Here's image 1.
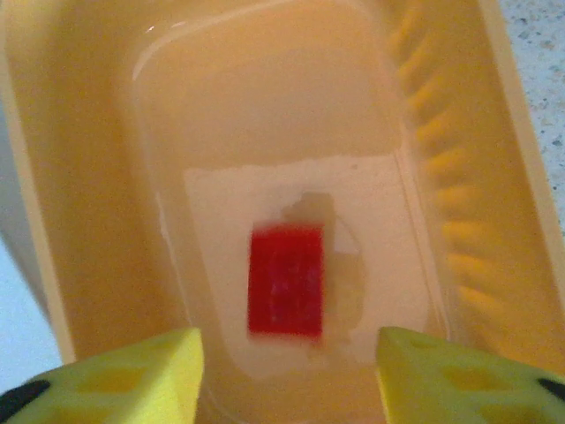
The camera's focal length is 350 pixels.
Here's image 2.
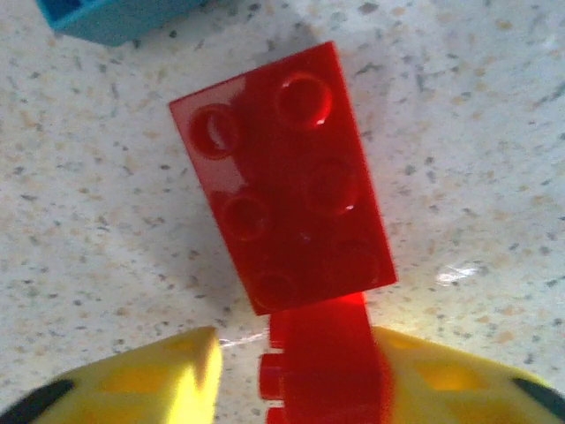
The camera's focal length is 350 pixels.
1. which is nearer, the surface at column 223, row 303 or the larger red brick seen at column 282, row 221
the larger red brick seen at column 282, row 221
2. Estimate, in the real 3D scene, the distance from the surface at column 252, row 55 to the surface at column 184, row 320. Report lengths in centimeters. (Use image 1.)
14.1 centimetres
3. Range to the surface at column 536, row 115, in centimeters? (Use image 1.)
16.4 centimetres
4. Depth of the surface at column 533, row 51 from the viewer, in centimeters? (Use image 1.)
16.4 centimetres
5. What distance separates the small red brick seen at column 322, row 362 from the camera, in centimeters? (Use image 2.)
6.9 centimetres
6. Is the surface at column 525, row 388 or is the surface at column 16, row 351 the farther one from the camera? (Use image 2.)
the surface at column 16, row 351
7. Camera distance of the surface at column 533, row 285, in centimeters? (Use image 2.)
8.8 centimetres
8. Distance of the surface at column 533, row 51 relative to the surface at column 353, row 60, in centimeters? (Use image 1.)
8.5 centimetres
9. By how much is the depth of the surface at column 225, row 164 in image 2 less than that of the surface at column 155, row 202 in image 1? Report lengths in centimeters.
11.9 centimetres
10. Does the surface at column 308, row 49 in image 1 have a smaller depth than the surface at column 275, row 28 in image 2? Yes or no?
no
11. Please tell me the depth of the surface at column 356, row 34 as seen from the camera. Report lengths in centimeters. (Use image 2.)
7.3 centimetres
